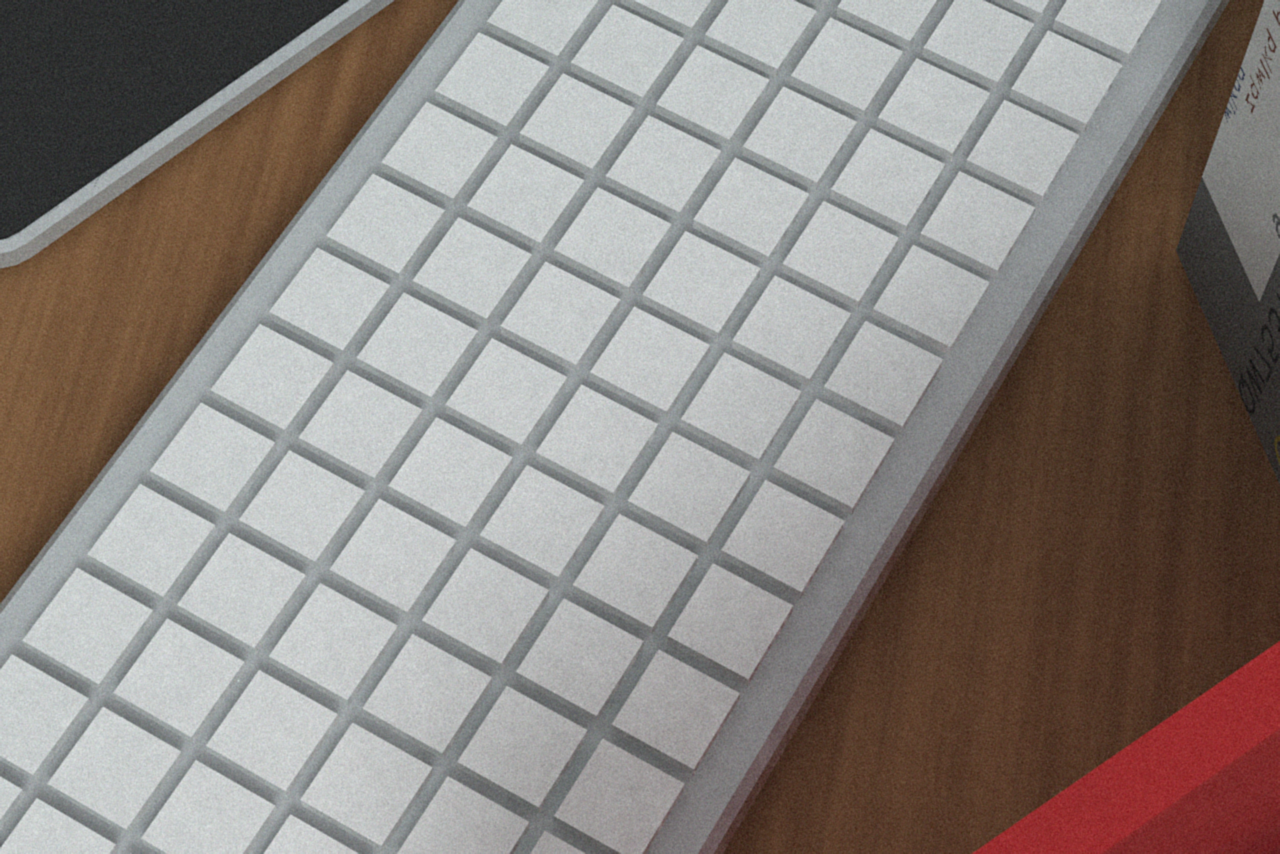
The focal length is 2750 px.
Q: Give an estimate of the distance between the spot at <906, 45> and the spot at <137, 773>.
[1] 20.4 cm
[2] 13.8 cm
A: 1
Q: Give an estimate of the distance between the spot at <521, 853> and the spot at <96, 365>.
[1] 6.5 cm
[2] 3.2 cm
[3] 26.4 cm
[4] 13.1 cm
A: 4
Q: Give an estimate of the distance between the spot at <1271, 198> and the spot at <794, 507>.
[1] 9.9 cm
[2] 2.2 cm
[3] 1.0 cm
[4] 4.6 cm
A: 1
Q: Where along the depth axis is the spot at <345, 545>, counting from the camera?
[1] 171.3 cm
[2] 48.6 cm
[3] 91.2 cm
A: 2
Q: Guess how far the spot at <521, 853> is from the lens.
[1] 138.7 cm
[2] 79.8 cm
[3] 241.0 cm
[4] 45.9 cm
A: 4
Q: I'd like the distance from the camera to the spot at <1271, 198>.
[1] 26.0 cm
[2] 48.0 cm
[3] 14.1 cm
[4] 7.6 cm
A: 2
